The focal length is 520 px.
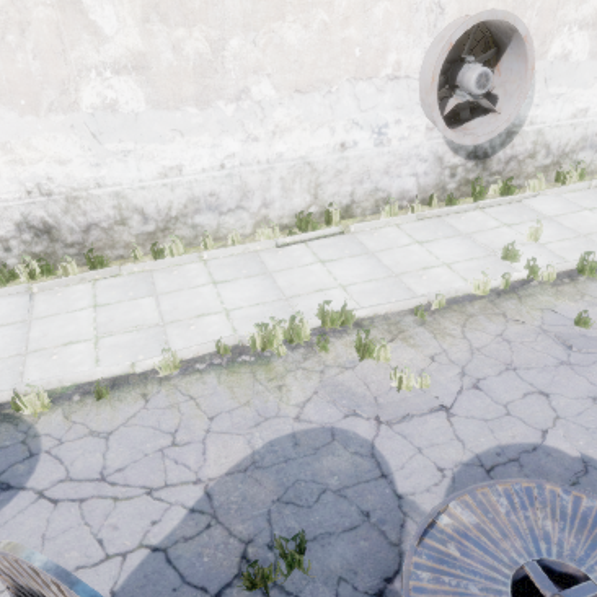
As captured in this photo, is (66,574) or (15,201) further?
(15,201)

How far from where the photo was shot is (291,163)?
10621 millimetres

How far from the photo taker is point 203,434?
603cm

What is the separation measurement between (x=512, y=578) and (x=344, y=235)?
804 cm

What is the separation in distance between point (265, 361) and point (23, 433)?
3.12 meters

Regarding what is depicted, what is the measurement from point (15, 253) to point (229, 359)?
503 cm

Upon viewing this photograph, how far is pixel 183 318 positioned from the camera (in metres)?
8.35

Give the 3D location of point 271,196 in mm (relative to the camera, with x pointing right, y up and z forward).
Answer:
(-516, 1916, 10787)

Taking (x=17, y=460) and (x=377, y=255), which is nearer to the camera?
(x=17, y=460)

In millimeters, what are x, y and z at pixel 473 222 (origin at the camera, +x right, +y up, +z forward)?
(3625, 1472, 11003)

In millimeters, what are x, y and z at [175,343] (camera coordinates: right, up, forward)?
(-1812, -717, 7760)

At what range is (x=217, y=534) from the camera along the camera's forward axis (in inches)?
189

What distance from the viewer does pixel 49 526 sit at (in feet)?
16.5

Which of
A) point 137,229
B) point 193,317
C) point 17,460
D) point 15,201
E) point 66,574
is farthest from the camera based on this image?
point 137,229

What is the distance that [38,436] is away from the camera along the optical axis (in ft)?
20.3

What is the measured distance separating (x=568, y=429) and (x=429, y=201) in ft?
23.1

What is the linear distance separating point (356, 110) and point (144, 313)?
5597 mm

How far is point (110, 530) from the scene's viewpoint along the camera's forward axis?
4919mm

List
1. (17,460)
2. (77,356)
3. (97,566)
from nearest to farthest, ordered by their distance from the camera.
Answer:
(97,566), (17,460), (77,356)

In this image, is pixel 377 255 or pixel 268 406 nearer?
pixel 268 406

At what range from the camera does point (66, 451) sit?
19.5 feet

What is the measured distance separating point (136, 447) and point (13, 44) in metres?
6.42

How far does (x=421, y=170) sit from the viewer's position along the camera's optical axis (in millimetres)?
11571
